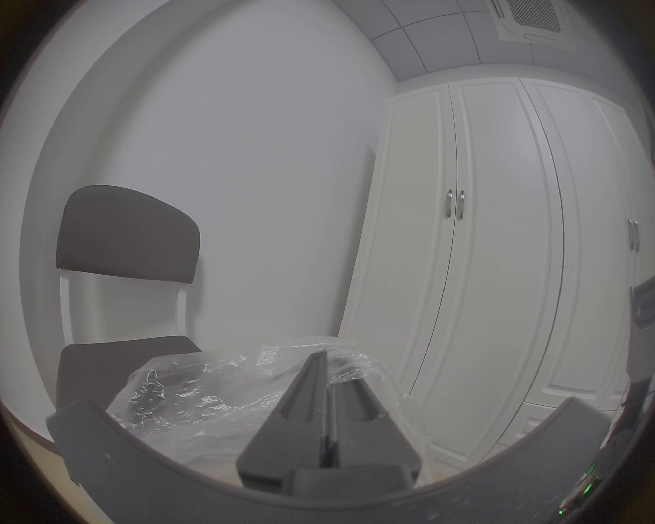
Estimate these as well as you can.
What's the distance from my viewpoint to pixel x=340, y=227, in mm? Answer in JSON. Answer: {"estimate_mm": 1011}
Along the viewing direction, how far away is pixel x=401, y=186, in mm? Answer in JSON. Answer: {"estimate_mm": 697}
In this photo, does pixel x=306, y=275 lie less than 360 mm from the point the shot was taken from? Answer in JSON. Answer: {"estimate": false}
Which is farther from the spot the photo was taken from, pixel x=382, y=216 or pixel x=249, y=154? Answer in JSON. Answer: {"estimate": "pixel x=382, y=216"}
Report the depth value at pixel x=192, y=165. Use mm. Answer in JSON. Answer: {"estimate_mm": 448}
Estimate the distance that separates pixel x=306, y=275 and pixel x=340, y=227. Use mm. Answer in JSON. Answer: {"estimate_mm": 351}
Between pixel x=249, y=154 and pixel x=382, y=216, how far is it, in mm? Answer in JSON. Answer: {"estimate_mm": 603}
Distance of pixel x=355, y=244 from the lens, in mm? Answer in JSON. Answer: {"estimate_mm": 1132}
